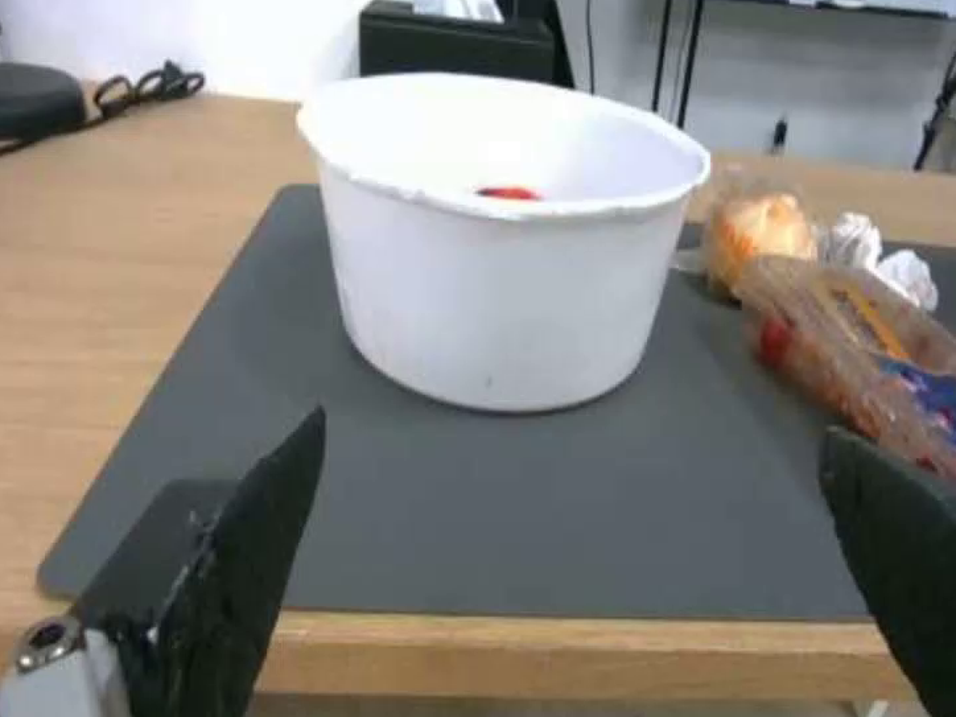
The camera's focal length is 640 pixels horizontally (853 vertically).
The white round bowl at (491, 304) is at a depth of 0.316 m.
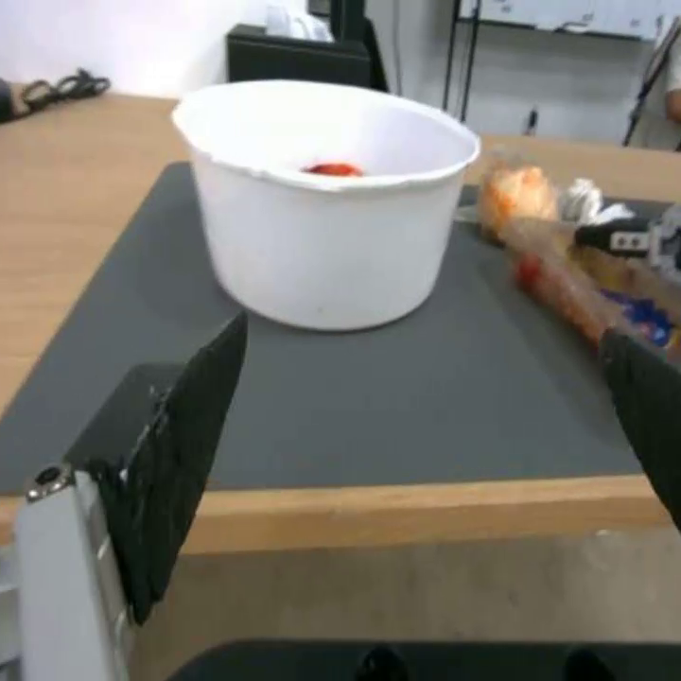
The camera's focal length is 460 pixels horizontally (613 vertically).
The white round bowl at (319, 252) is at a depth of 0.306 m.
